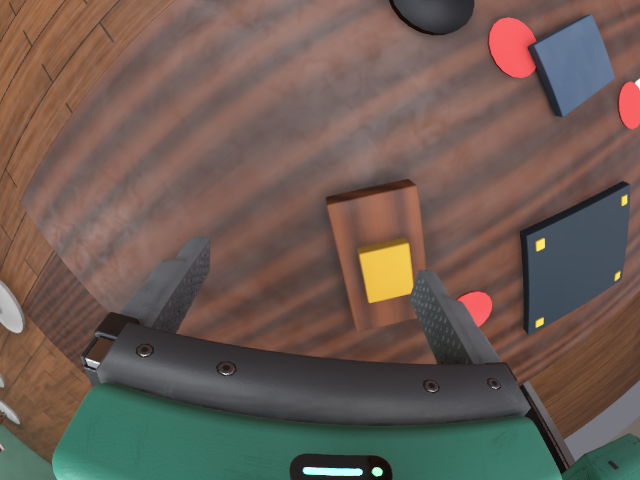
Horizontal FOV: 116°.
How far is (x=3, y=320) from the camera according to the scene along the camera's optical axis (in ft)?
4.385

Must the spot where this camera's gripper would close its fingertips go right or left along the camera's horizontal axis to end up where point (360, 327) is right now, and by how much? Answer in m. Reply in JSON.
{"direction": "right", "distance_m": 0.050}

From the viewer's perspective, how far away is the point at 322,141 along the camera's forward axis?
0.982 ft

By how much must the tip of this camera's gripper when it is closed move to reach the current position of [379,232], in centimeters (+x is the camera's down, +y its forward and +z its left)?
(-2.4, 14.3, -6.1)

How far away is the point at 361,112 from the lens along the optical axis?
11.33 inches

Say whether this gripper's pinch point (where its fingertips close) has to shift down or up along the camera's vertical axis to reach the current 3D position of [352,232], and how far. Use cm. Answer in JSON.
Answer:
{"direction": "up", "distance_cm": 2.4}

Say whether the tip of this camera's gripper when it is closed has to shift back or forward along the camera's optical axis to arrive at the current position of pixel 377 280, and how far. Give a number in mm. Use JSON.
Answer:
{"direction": "forward", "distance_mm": 147}

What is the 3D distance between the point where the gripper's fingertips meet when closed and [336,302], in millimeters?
222

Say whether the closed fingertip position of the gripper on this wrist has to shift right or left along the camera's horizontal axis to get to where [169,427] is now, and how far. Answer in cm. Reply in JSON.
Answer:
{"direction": "left", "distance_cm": 2.6}

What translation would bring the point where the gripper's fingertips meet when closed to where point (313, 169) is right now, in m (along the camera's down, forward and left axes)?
(-0.087, 0.147, 0.004)

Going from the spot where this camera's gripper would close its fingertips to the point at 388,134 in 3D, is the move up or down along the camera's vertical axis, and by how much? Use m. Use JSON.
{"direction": "up", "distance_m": 0.121}

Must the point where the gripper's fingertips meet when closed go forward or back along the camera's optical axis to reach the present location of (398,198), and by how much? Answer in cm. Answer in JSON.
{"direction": "forward", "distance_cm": 12.9}

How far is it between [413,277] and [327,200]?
125 mm

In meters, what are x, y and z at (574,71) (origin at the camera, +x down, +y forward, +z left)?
(-0.194, 0.243, -0.294)

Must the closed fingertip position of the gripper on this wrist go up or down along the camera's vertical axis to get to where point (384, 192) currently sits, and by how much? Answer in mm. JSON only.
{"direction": "up", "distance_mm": 61}

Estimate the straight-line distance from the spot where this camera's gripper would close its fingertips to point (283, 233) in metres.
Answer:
0.180

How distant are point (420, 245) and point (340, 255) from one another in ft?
0.274

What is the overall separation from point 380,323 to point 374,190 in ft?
0.510

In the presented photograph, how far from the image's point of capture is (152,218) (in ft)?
1.074

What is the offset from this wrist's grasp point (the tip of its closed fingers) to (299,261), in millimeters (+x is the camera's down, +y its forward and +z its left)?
(8, 188, 20)
